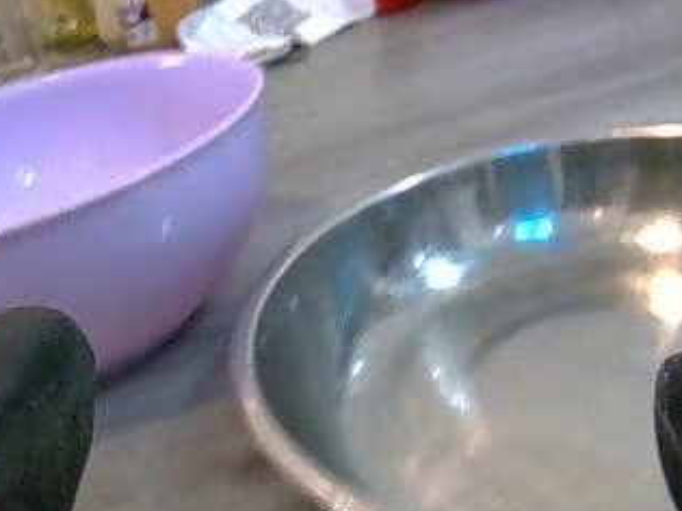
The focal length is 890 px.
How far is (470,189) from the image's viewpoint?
0.796 feet

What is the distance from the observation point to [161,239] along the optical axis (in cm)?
21.0

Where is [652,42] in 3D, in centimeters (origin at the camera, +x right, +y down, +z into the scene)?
(14.2, -9.7, 41.0)

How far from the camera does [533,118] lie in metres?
0.356

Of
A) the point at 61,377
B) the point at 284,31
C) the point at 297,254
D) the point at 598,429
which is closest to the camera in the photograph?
the point at 61,377

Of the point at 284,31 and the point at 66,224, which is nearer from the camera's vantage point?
the point at 66,224

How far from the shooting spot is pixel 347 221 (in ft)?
0.758

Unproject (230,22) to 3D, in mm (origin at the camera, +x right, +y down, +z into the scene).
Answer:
(-67, -141, 546)

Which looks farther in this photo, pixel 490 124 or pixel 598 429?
pixel 490 124

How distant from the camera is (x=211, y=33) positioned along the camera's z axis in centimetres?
53.7

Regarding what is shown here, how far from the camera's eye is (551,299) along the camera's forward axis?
22.3cm

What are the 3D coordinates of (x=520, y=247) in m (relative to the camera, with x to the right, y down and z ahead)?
(0.048, -0.002, 0.236)

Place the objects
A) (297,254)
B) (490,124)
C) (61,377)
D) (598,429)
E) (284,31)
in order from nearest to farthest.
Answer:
(61,377) < (598,429) < (297,254) < (490,124) < (284,31)

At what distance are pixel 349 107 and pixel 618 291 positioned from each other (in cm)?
22.8

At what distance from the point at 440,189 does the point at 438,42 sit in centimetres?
26.8

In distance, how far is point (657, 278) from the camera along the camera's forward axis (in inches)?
8.62

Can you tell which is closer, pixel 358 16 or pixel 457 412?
pixel 457 412

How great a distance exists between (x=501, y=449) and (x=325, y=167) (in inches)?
7.60

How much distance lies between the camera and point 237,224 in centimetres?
23.0

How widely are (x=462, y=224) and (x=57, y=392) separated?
0.549ft

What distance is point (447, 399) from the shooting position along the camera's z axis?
202 mm

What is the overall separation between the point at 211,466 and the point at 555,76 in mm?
262

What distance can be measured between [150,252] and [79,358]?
0.393 feet
